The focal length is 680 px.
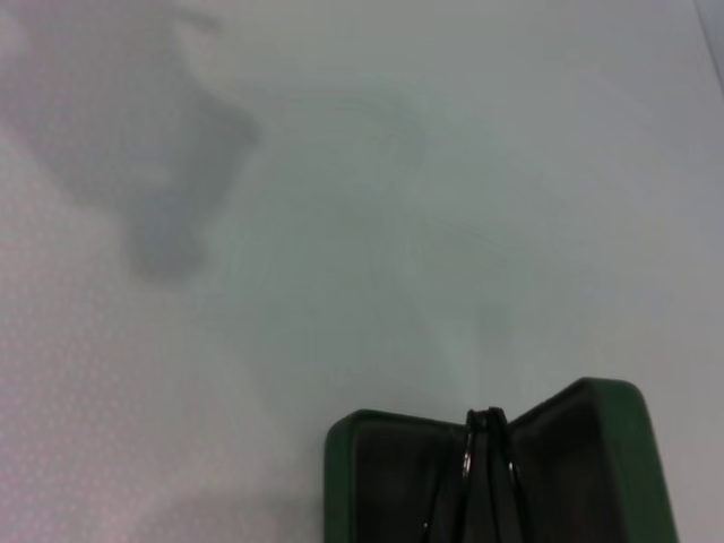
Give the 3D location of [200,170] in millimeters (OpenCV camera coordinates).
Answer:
(-55, -33, 222)

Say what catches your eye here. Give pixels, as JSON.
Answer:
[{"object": "thin black-framed glasses", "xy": [490, 457]}]

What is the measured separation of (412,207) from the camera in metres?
0.272

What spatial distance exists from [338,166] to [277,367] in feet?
0.284

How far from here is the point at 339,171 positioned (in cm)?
25.8

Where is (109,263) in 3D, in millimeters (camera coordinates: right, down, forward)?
(-73, -3, 193)

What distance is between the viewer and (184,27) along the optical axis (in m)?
0.244

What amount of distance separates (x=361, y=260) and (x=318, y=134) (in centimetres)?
5.3

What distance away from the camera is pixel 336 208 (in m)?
0.249

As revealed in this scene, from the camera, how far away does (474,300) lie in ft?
0.889

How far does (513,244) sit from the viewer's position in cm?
29.8

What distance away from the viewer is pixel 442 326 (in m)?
0.255

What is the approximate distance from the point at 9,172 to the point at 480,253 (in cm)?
17.4

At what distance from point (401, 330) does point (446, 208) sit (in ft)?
0.215

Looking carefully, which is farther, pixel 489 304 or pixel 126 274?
pixel 489 304

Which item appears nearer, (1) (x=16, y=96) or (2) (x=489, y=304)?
(1) (x=16, y=96)

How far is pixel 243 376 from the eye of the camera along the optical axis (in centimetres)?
20.2
